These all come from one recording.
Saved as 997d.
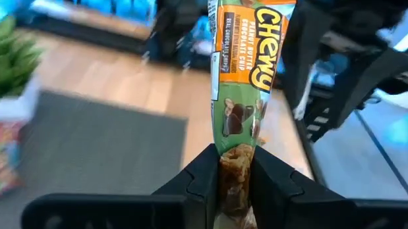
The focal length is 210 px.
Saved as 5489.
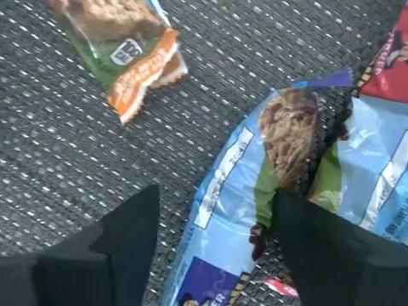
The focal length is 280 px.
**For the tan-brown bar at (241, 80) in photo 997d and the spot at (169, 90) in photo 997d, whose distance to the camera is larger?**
The spot at (169, 90) in photo 997d.

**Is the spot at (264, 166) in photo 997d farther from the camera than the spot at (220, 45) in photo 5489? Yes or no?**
No.

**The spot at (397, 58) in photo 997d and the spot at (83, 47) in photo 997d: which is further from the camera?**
The spot at (83, 47) in photo 997d.

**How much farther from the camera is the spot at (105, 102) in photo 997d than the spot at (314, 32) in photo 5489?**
12.8 inches.

